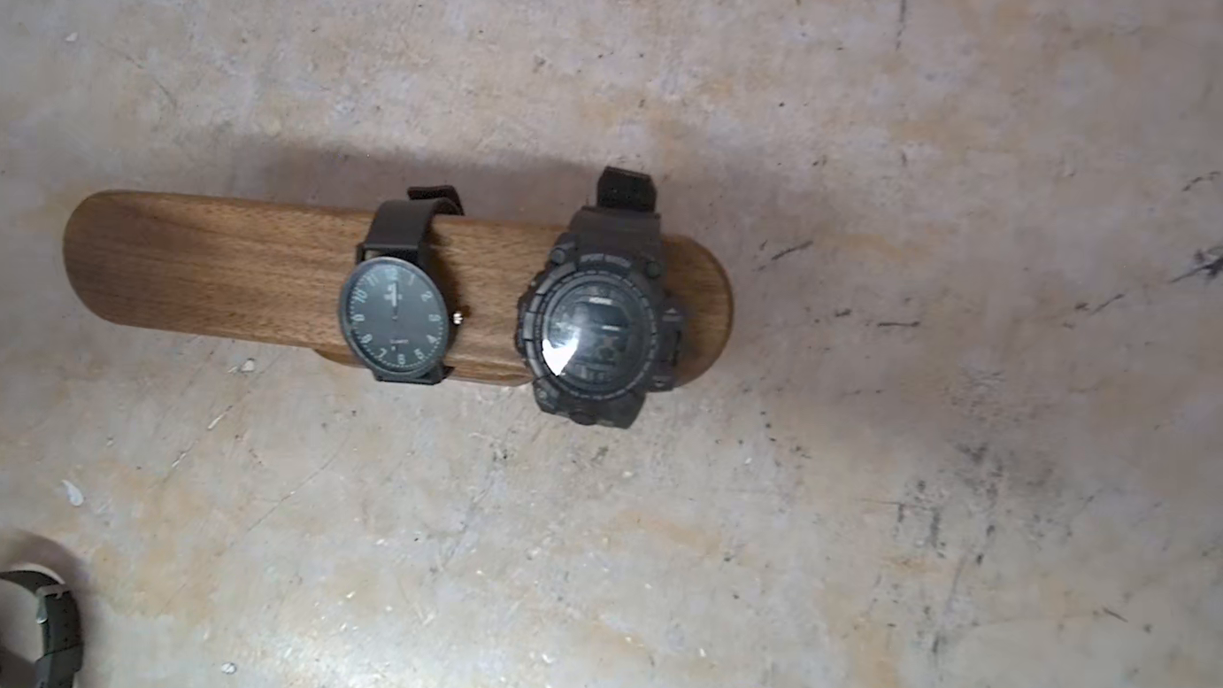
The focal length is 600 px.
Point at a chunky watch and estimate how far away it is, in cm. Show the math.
Location: (598, 338)
Opposite edges: (530, 284), (682, 309)
Span in the image = √((682 − 530)² + (309 − 284)²) = 154 px
Physical span ≈ 4.6 cm
Distance = focal length × physical span ÷ span in the image = 600 × 4.6 ÷ 154 = 17.9 cm
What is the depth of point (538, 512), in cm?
28.0
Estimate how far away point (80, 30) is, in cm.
34.8
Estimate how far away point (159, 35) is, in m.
0.339
